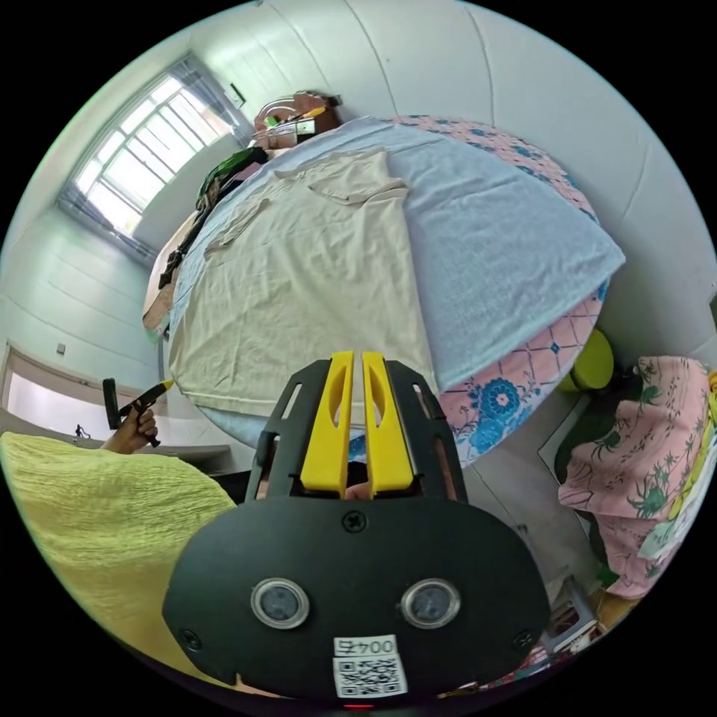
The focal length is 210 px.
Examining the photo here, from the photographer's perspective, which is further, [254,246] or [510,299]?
[254,246]

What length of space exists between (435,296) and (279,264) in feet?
1.226

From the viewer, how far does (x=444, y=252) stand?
342mm

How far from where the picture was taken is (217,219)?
76.2 cm

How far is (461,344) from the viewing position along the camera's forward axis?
296mm

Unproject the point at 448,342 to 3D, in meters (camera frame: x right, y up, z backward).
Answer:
(0.138, 0.033, -0.302)

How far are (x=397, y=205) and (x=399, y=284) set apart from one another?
0.227m

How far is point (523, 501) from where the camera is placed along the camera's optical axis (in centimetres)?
96.6

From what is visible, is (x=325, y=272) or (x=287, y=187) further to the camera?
(x=287, y=187)

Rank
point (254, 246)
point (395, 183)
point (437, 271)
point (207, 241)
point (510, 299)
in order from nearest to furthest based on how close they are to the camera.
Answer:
1. point (510, 299)
2. point (437, 271)
3. point (395, 183)
4. point (254, 246)
5. point (207, 241)

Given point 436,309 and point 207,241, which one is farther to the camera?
point 207,241

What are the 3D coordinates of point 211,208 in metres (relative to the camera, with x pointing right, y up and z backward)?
(-1.461, 1.545, -1.403)

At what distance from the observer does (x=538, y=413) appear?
1086 millimetres

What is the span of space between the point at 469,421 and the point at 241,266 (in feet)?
2.232

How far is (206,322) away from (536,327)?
77.6 cm

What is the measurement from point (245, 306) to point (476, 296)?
504 millimetres

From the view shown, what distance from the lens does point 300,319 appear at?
0.390 metres

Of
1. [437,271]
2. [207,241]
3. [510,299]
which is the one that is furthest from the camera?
[207,241]

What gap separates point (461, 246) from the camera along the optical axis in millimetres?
336

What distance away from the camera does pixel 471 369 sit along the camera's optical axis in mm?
279

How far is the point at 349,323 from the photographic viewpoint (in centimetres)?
35.2

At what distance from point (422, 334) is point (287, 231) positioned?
0.476m

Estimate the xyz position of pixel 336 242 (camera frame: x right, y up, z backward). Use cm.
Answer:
(-5.0, 27.2, -41.9)
